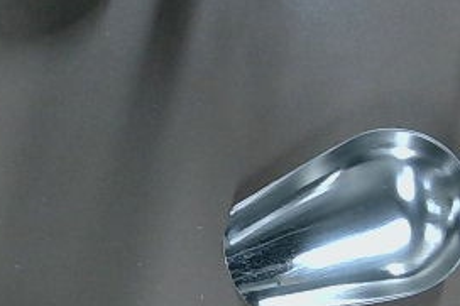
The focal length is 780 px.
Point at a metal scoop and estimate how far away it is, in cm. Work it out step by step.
Location: (371, 224)
Edges: (417, 132), (444, 279)
Size in pixels = sqrt((444 - 417)^2 + (279 - 132)^2) = 149 px
Actual size: about 8.5 cm
Depth = focal length * actual size / size in pixels = 780 * 8.5 / 149 = 44.5 cm
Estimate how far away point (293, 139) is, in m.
0.489
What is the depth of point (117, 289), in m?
0.480
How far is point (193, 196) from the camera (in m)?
0.485
